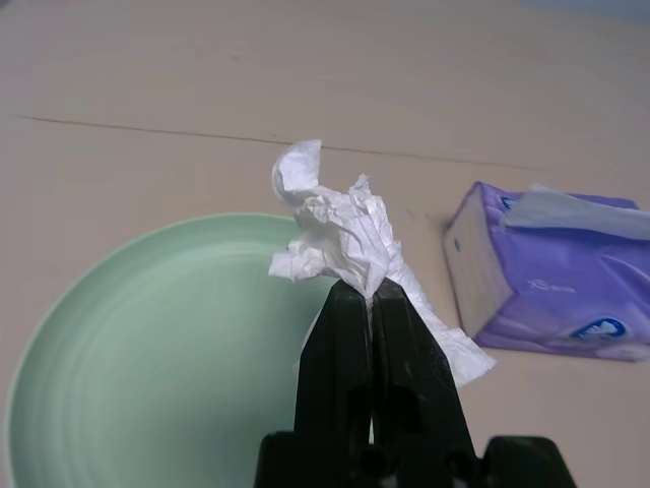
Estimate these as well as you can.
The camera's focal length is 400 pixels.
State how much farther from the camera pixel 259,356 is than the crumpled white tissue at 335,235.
10.0cm.

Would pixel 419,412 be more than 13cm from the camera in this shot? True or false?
False.

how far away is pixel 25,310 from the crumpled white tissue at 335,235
20.0cm.

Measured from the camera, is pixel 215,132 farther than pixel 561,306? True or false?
True.

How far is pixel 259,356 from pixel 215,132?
22.2cm.

